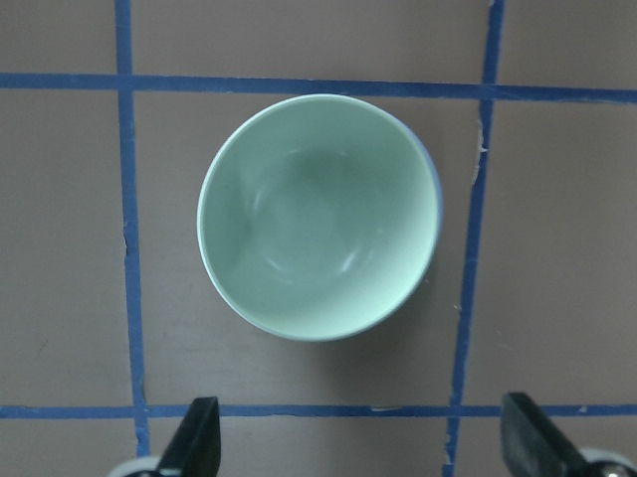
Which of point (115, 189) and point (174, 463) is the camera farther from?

point (115, 189)

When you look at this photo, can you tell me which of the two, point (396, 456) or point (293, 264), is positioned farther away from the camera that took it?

point (396, 456)

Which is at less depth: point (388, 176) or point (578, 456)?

point (578, 456)

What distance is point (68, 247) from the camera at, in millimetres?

360 millimetres

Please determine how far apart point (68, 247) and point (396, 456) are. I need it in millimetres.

322 millimetres

